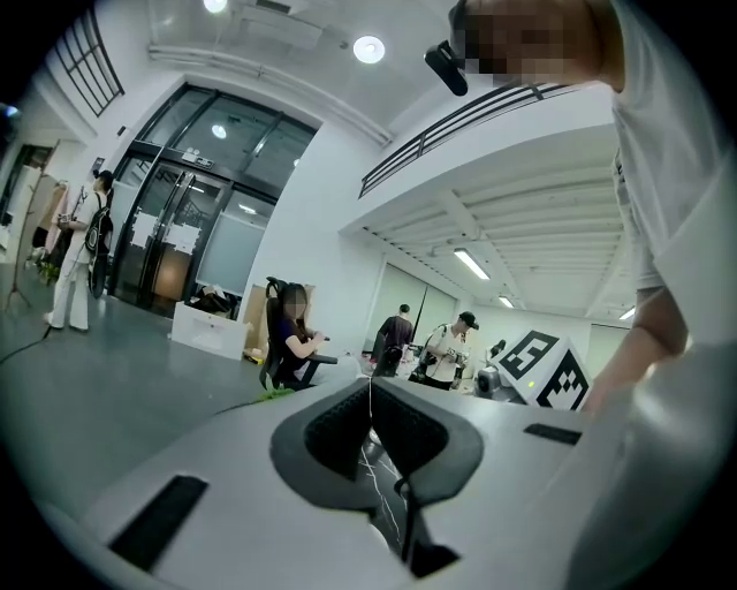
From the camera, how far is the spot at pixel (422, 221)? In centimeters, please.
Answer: 254.9 cm.
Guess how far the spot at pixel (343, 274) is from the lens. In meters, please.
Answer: 3.325 m.
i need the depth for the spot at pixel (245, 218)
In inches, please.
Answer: 102.1 in.
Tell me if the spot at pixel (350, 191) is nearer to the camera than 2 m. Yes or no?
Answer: No.
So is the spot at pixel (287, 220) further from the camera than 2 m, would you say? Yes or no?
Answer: Yes.
